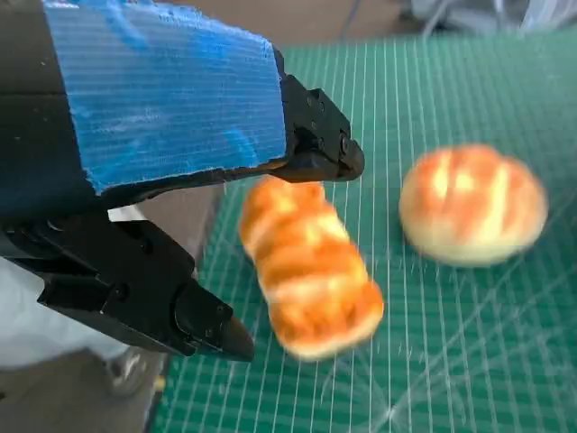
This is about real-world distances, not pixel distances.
[request] How distant is the spot at pixel (419, 183) from the spot at pixel (215, 289)? Use a full sentence.
[reply] The Euclidean distance from the spot at pixel (215, 289) to the spot at pixel (419, 183) measures 5.6in.
[request] I want to know how far the spot at pixel (393, 230) is from the camera. Use a full sentence.
[reply] From the look of it, the spot at pixel (393, 230) is 9.3in from the camera.
[request] Give an estimate of the distance between the spot at pixel (364, 364) and the spot at pixel (366, 63). Use a full sentence.
[reply] Taking depth into account, the spot at pixel (364, 364) and the spot at pixel (366, 63) are 11.3in apart.
[request] Straight-line distance, the spot at pixel (393, 230) to the spot at pixel (407, 190)? Use a full sentence.
[reply] Between the spot at pixel (393, 230) and the spot at pixel (407, 190), the distance is 1.4in.
[request] What's the range from the camera to the spot at pixel (419, 183)? Use a full sentence.
[reply] Relative to the camera, the spot at pixel (419, 183) sits at a depth of 8.0in.
[request] Depth reading at the spot at pixel (407, 190)? Use a full sentence.
[reply] From the lens, the spot at pixel (407, 190) is about 8.3in away.
[request] depth of the spot at pixel (215, 289)
Use a full sentence.
[reply] The spot at pixel (215, 289) lies at roughly 9.1in from the camera.
